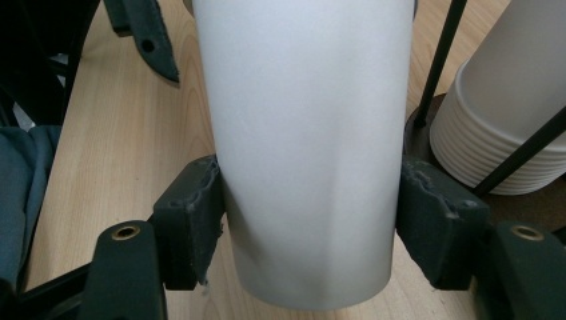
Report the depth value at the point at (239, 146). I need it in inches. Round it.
Approx. 3 in

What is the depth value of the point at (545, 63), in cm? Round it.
Approx. 12 cm

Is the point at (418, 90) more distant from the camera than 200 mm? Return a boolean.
True

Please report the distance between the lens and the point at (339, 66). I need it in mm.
Approx. 63 mm

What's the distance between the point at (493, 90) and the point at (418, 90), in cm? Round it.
Approx. 11 cm

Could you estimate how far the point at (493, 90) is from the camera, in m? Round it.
Approx. 0.14 m

